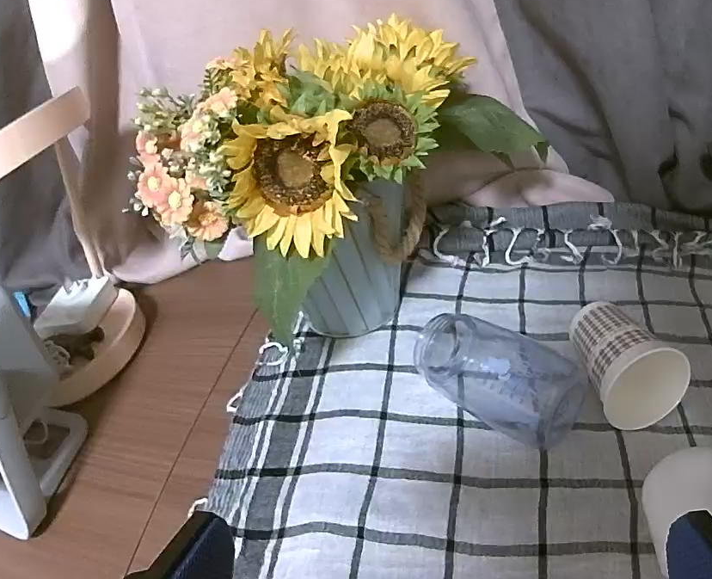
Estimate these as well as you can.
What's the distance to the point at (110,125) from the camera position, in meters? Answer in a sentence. The camera is 0.623 m from the point at (110,125).
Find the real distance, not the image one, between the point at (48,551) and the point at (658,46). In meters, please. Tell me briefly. Straight line: 0.710 m.
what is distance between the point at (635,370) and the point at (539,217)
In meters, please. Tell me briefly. Approximately 0.268 m.
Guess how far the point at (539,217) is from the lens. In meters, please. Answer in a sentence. The point at (539,217) sits about 0.553 m away.
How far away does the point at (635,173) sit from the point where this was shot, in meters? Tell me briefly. About 0.500 m.
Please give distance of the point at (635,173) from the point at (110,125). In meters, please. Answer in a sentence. I'd say 0.639 m.
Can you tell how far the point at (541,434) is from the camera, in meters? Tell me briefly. Estimated at 0.353 m.
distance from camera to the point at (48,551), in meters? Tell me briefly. Depth: 0.361 m.
